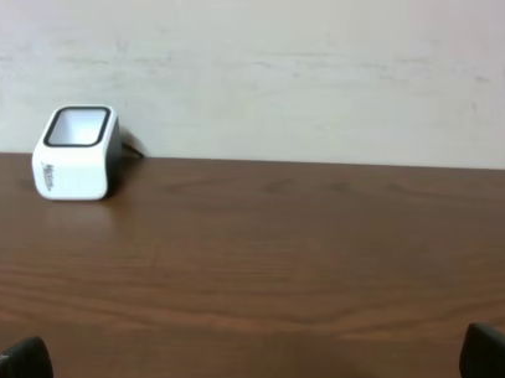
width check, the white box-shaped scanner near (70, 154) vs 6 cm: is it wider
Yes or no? Yes.
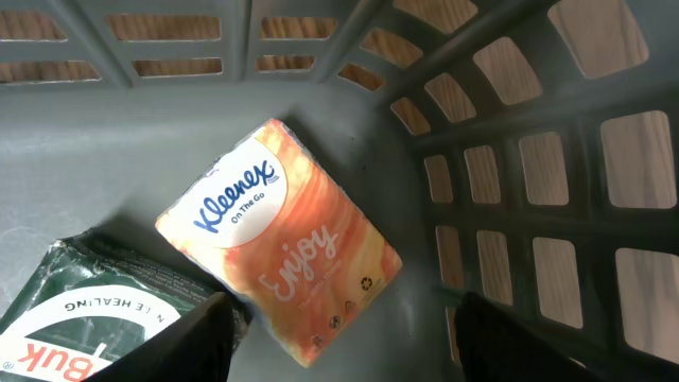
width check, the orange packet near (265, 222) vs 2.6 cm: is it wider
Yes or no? Yes.
